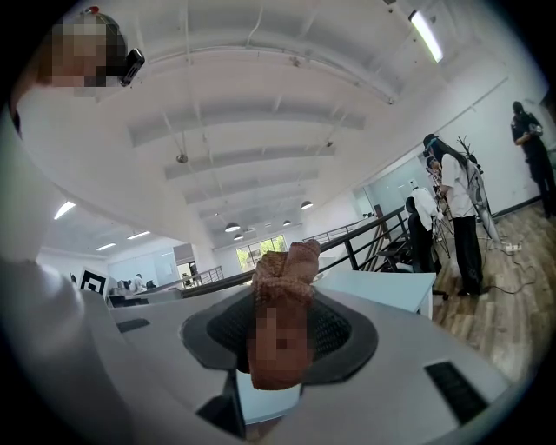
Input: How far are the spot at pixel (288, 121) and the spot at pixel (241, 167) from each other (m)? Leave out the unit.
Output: 1.95
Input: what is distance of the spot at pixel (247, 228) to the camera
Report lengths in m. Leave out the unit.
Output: 7.21
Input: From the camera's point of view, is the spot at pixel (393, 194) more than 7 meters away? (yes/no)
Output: No.
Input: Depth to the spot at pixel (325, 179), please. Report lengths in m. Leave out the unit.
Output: 5.53
